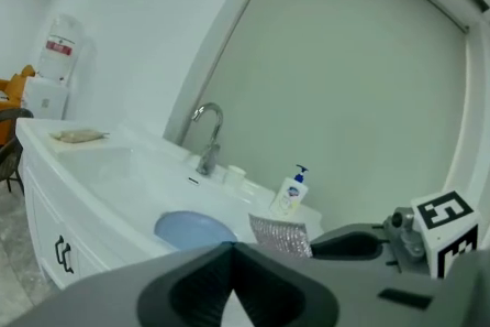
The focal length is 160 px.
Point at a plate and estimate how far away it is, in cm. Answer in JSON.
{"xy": [195, 229], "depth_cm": 50.3}
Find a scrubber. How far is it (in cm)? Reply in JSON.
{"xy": [279, 235], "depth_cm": 17.1}
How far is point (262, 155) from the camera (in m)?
0.792
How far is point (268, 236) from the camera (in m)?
0.176
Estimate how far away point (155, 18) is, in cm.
68.2
